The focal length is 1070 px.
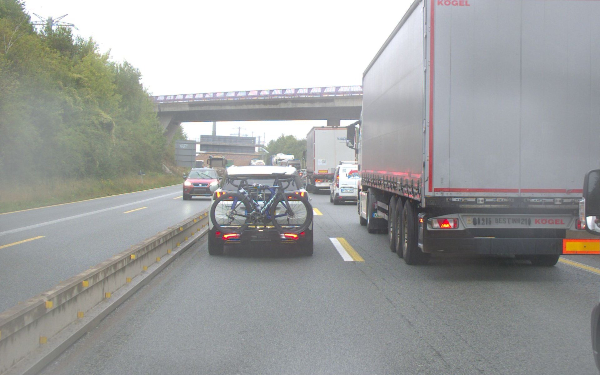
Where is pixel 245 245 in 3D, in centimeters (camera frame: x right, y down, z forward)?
(-83, 98, 1714)

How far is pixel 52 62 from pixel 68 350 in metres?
65.1

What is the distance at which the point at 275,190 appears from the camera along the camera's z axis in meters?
17.1

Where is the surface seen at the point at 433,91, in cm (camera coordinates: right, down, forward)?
(178, -120, 1401)

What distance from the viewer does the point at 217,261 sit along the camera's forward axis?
1700cm

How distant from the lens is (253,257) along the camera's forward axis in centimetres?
1729

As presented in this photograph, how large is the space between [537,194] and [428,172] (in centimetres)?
145

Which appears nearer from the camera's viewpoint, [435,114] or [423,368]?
[423,368]

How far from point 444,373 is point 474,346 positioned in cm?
131

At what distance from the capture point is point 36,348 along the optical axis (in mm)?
7640

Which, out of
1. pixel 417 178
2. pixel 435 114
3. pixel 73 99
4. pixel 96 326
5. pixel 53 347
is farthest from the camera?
pixel 73 99

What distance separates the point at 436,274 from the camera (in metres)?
14.1

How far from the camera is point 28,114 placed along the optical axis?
50.9 meters

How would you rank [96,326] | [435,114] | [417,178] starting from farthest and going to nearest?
[417,178] > [435,114] > [96,326]

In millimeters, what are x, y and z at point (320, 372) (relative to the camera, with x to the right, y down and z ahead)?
(167, 1412, 8046)

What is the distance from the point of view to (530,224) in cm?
1413

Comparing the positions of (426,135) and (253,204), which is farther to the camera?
(253,204)

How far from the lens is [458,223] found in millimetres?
14077

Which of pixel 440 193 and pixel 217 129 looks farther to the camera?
pixel 217 129

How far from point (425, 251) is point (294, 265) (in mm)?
3453

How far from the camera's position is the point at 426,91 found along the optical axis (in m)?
14.1

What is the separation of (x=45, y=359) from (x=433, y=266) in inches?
283

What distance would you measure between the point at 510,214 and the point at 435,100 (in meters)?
4.16
